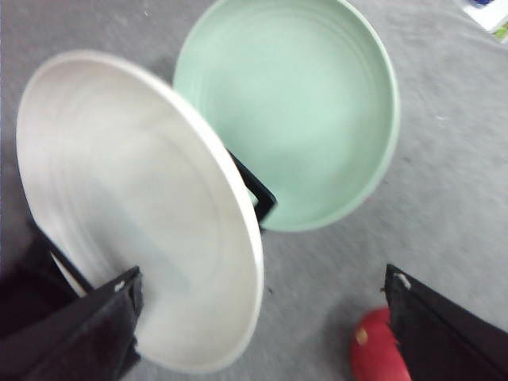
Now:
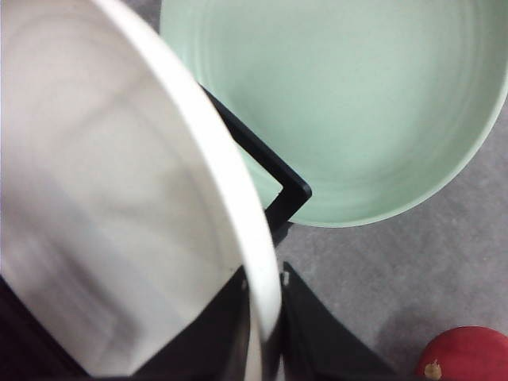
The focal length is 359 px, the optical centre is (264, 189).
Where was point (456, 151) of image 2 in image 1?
[369, 174]
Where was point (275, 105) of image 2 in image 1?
[252, 142]
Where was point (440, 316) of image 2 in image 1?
[373, 305]
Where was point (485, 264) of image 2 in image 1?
[407, 268]
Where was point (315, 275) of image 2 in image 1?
[279, 271]
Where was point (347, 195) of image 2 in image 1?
[302, 207]
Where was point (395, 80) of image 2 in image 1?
[333, 128]
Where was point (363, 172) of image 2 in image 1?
[313, 190]
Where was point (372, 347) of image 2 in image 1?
[322, 327]
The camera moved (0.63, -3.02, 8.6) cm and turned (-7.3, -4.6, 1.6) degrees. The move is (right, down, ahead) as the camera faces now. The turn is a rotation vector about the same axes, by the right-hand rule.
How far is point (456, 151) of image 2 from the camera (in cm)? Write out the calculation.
Match in image 1: (369, 174)
Lens distortion: small
With the camera's turn undone = (369, 174) rotated by (7.3, 4.6, -1.6) degrees = (402, 123)
Shift in x = 402 - 456 = -54 px
Pixels from centre = 402 - 264 = 138 px
Depth = (focal length × move right - pixels from centre × move ahead) / shift = (359 × 0.63 - 138 × 8.6) / (-54) = (226.17 - 1186.8) / (-54) = -960.63 / (-54) = 17.8 cm
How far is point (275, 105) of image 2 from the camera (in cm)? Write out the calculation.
Match in image 1: (252, 142)
Lens distortion: small
With the camera's turn undone = (252, 142) rotated by (7.3, 4.6, -1.6) degrees = (279, 94)
Shift in y = 94 - 105 = -11 px
Pixels from centre = 94 - 189 = -95 px
Depth = (focal length × move down - pixels from centre × move ahead) / shift = (359 × (-3.02) - (-95) × 8.6) / (-11) = (-1084.18 - (-817)) / (-11) = -267.18 / (-11) = 24.3 cm
